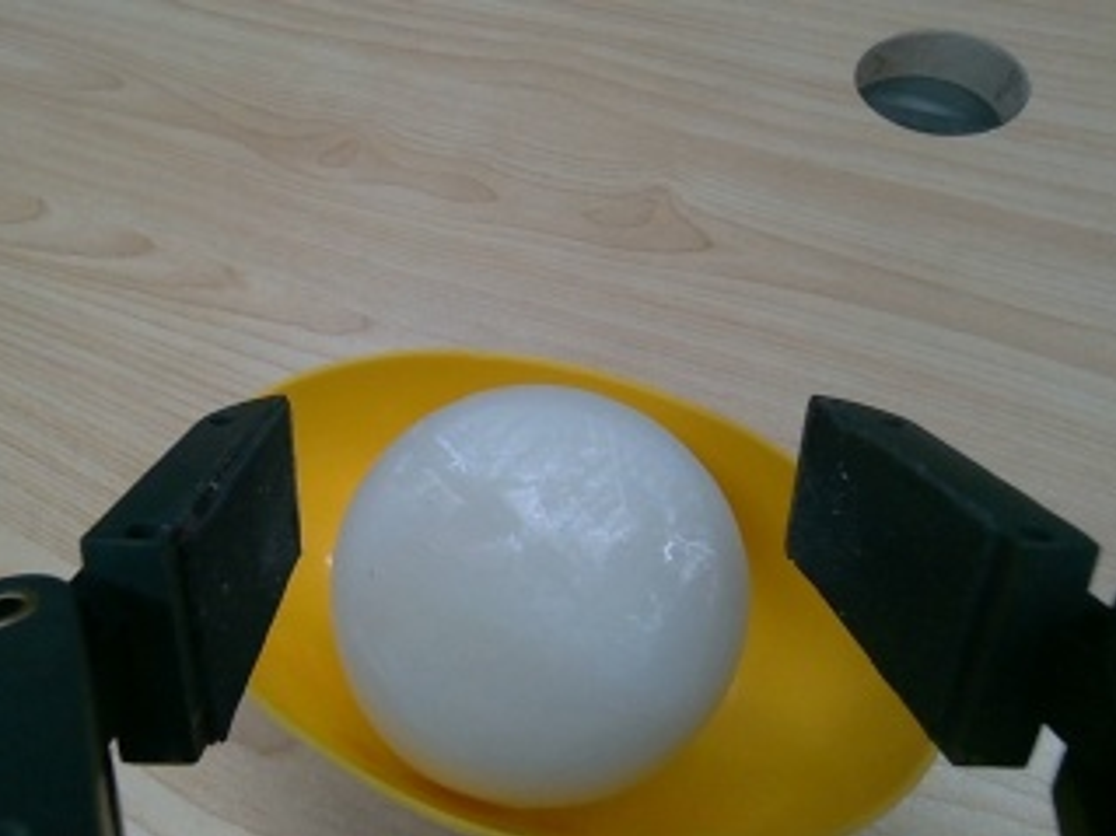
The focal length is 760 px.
1. need width of the white ball
Answer in mm. Reply in plain English.
The white ball has a width of 64 millimeters.
